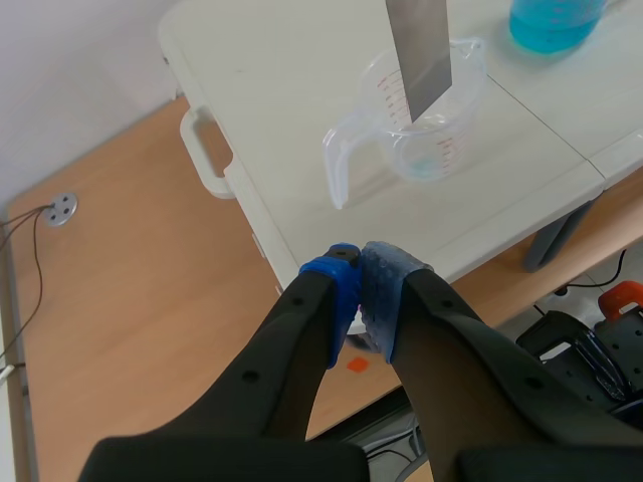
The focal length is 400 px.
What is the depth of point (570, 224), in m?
0.39
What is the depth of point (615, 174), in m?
0.31
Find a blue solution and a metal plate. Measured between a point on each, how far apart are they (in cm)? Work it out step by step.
Blue solution: pixel (546, 25), depth ≈ 34.5 cm
Metal plate: pixel (65, 203), depth ≈ 76.3 cm
Difference across the image ≈ 70.9 cm
Depth difference = 76.3 - 34.5 = 41.8 cm
Distance = √(difference across the image² + depth difference²) = √(70.9² + 41.8²) = 82.3 cm
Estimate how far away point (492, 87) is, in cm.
37.2
